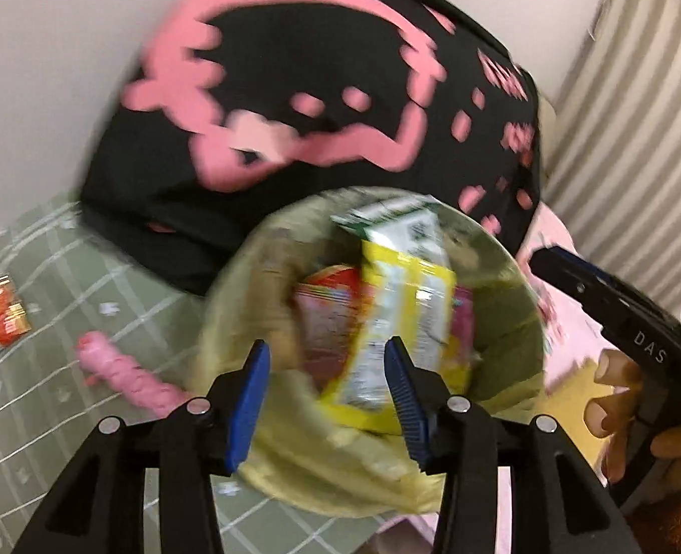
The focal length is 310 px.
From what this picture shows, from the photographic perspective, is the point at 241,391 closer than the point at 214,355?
Yes

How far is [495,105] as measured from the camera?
43.8 cm

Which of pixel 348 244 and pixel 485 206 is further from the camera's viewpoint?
pixel 485 206

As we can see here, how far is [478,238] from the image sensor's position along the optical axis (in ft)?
0.835

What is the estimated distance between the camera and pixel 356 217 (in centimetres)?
23.8

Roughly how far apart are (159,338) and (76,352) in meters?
0.094

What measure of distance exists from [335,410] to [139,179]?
0.723 feet

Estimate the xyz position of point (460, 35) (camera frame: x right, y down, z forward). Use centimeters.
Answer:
(19.7, -38.2, 35.2)

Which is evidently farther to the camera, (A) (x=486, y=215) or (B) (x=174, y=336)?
(A) (x=486, y=215)

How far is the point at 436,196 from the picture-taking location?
0.443m

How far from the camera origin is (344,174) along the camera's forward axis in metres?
0.294

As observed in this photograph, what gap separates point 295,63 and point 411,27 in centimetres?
16.2

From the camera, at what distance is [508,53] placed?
552 mm

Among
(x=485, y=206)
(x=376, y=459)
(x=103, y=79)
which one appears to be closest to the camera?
(x=376, y=459)

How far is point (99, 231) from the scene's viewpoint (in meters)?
0.206

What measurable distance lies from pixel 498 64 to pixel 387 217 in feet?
1.749

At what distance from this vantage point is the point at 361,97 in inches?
9.69

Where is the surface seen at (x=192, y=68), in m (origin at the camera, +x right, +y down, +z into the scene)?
(-0.113, -0.163, 0.180)

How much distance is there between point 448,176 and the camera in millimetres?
434

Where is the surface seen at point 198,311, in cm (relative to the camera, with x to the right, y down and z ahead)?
(-13.1, 3.2, 26.2)

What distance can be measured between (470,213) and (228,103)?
56.6cm

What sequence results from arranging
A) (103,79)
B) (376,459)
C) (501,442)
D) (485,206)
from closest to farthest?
(501,442)
(376,459)
(103,79)
(485,206)

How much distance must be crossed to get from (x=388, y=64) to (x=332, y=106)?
0.274 ft
